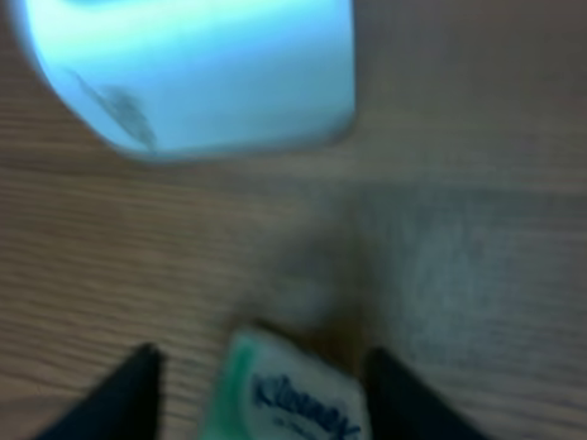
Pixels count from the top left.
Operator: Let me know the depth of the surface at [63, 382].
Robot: Estimated at 14.6 centimetres.
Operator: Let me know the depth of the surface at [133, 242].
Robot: Estimated at 15.3 centimetres.
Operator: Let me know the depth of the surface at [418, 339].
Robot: Estimated at 13.2 centimetres.
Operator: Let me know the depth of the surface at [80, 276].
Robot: Estimated at 15.3 centimetres.
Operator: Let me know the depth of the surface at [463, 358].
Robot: Estimated at 12.9 centimetres.
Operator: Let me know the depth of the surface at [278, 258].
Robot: Estimated at 14.3 centimetres.
